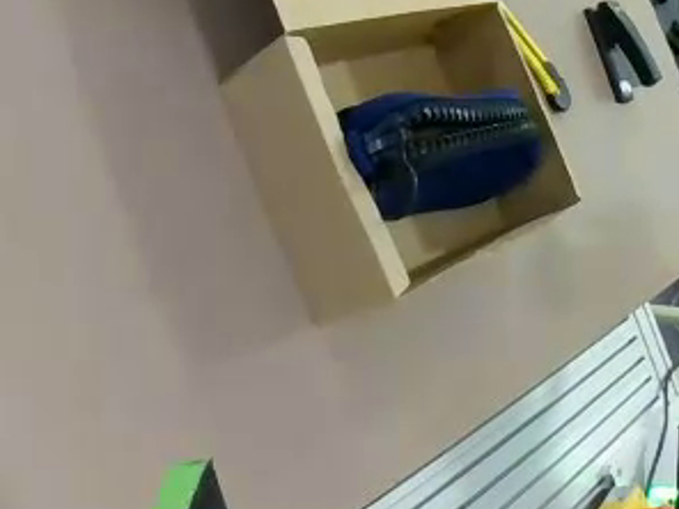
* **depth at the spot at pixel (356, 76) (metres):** 0.66
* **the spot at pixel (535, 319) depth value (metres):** 0.72
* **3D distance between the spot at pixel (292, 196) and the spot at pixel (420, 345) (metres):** 0.17
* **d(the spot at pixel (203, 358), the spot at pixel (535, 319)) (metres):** 0.33
